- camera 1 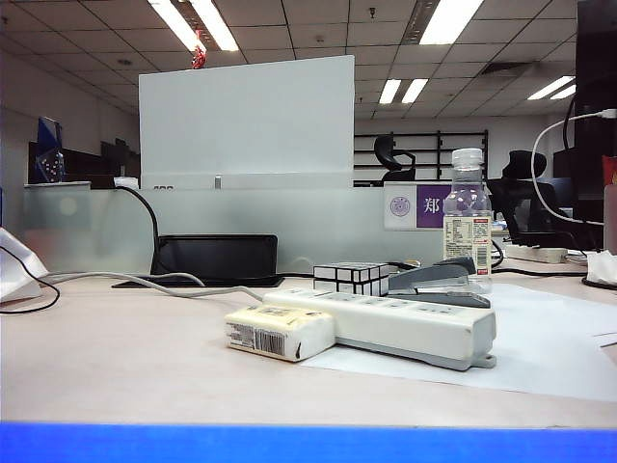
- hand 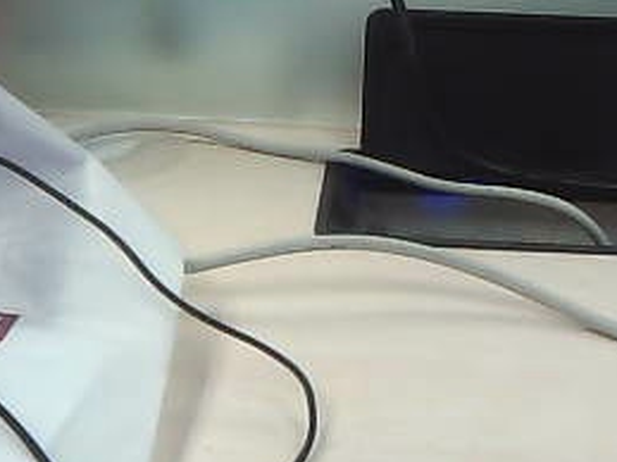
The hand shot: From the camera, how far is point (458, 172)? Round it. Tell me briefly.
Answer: Its depth is about 0.59 meters.
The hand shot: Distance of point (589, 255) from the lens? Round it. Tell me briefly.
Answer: Around 0.51 meters.
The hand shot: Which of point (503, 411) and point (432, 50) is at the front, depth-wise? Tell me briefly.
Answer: Looks like point (503, 411).
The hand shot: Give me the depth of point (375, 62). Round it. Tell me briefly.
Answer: I'd say 0.61 meters.
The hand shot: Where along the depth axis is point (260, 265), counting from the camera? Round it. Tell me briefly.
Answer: Estimated at 0.51 meters.
